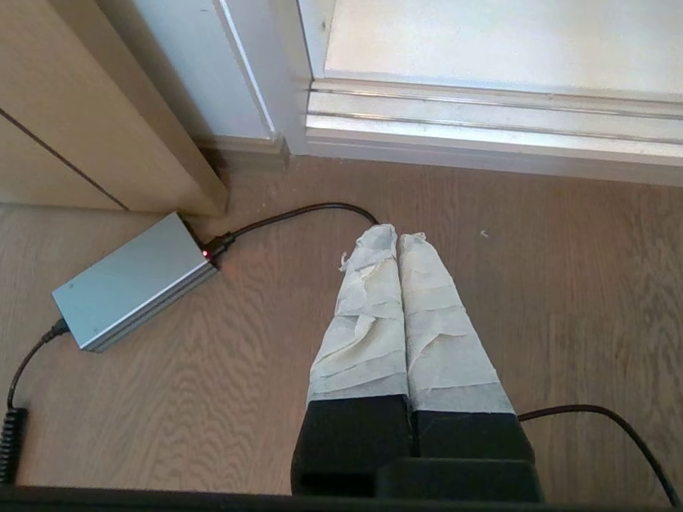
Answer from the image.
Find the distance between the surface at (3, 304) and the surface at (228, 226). approx. 36.3 cm
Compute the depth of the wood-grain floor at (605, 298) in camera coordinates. approx. 67.9 cm
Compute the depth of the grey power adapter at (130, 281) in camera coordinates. approx. 67.0 cm
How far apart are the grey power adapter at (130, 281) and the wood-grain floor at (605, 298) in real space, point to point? approx. 68.9 cm
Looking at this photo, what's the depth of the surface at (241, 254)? approx. 72.8 cm
